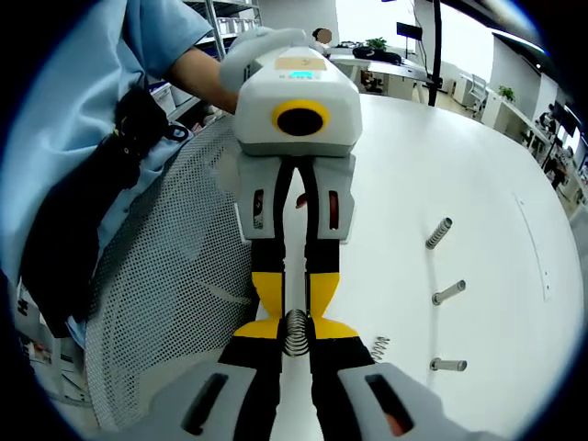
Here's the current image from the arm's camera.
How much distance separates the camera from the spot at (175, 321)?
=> It's roughly 160 millimeters from the lens.
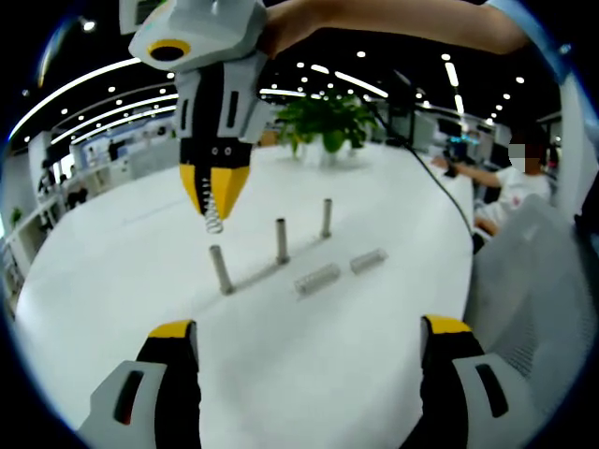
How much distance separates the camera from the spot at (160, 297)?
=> It's roughly 176 millimeters from the lens.
